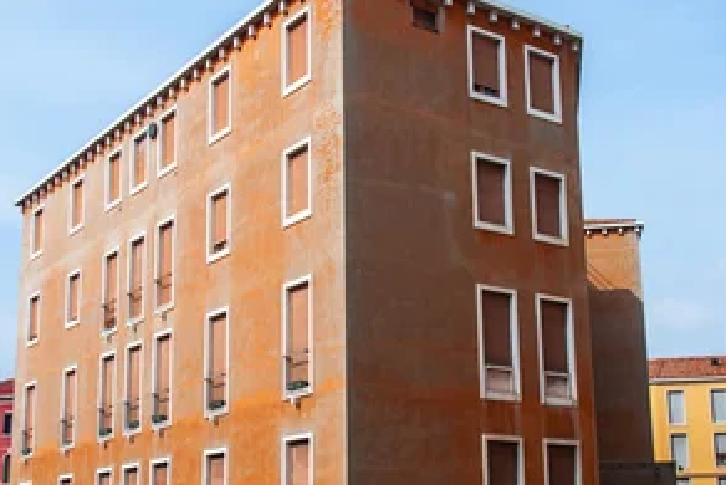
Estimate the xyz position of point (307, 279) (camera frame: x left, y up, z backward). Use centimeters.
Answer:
(102, -68, -2004)

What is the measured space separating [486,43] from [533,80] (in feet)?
4.56

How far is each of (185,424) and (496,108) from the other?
363 inches

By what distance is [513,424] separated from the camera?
20.2m

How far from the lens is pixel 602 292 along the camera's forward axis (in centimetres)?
3695

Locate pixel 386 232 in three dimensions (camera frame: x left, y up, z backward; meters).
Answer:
(-0.41, 0.17, -19.75)

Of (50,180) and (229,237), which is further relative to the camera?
(50,180)

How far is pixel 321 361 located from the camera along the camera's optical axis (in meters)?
19.1

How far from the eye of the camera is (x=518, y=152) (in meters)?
22.2

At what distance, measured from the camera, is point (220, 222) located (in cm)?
2354

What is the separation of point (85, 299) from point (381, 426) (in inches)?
522

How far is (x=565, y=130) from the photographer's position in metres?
23.3

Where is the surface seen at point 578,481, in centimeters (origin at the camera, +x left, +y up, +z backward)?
(-408, -454, -2090)

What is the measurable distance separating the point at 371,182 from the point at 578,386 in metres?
5.79

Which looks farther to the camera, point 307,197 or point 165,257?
point 165,257

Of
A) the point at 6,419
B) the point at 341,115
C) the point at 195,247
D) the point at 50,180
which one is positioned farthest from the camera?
the point at 6,419

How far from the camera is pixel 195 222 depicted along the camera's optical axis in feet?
80.1

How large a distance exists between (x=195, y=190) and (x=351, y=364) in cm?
771

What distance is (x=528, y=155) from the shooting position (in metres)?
22.4

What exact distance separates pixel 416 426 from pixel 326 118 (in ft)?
19.0

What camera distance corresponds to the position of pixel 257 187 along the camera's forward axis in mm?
22196

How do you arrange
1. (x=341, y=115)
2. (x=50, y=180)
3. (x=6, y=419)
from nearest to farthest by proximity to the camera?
(x=341, y=115) → (x=50, y=180) → (x=6, y=419)

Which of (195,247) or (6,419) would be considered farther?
(6,419)
